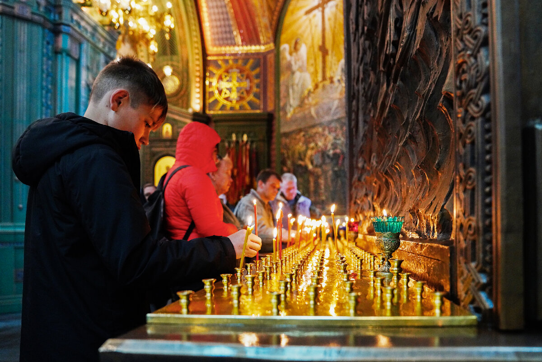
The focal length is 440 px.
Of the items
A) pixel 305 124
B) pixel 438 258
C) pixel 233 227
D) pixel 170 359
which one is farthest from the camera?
pixel 305 124

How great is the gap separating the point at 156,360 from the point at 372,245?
1.90m

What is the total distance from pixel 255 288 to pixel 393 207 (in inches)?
52.2

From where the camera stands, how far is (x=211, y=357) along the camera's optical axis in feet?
3.06

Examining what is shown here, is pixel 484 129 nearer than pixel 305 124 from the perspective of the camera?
Yes

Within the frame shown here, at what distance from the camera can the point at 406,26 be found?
198 centimetres

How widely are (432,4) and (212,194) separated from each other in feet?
5.98

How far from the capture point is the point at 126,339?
3.25 ft

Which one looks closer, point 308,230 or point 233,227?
point 233,227

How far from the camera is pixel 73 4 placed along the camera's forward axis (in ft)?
23.4

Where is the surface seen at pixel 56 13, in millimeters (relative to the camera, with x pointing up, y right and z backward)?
(2698, -3462, -7016)

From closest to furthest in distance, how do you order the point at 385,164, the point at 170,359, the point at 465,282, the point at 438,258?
the point at 170,359 → the point at 465,282 → the point at 438,258 → the point at 385,164

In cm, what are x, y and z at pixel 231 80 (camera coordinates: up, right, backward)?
(337, -131, -1461)

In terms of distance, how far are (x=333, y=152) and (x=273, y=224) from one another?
6.55 m

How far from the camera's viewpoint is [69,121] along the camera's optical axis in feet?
4.74

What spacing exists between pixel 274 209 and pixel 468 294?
207 inches

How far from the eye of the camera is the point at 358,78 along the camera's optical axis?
3.93 m

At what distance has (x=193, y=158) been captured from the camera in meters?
3.17

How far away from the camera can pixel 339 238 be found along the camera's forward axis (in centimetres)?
436

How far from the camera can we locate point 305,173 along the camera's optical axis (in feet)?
41.6

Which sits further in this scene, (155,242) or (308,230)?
(308,230)

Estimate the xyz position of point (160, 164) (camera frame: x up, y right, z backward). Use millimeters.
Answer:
(527, -3543, -13906)

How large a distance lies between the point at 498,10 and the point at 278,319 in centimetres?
93
